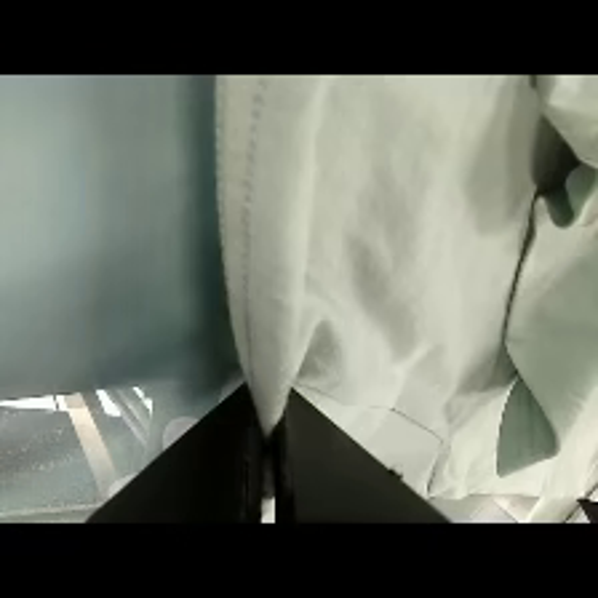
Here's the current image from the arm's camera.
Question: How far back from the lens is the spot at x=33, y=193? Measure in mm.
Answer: ~108 mm

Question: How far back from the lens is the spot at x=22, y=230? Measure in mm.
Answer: ~110 mm

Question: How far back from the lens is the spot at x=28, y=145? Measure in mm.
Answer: ~104 mm

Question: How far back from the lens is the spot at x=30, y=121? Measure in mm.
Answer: ~102 mm

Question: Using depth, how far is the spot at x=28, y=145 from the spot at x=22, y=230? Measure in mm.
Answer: ~15 mm

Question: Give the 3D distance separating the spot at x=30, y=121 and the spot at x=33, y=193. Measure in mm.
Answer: ~12 mm

